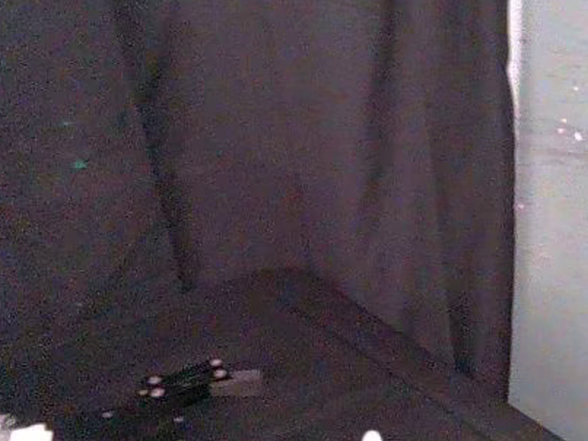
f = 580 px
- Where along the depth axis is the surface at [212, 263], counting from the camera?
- About 83.0 cm.
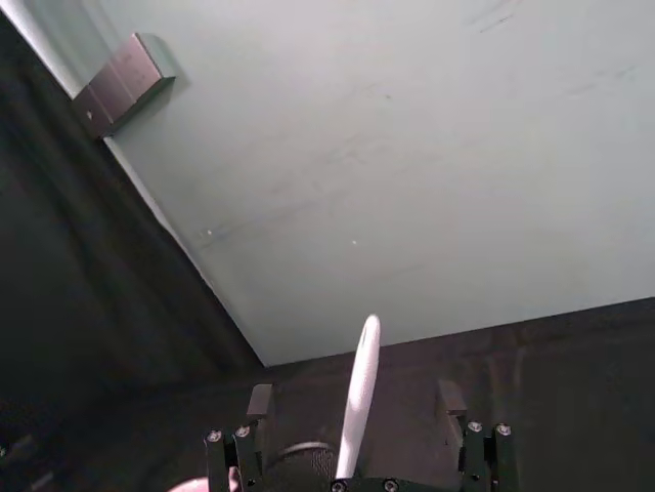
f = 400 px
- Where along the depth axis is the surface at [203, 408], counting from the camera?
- About 56.4 cm.
